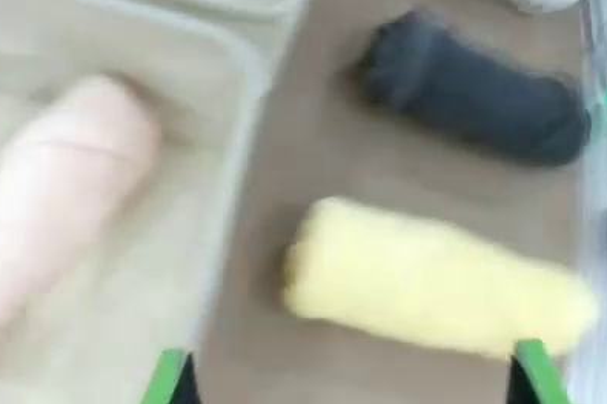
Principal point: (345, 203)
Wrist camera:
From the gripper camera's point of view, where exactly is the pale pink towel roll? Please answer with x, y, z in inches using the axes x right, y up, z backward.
(-6.5, 0.8, -12.1)
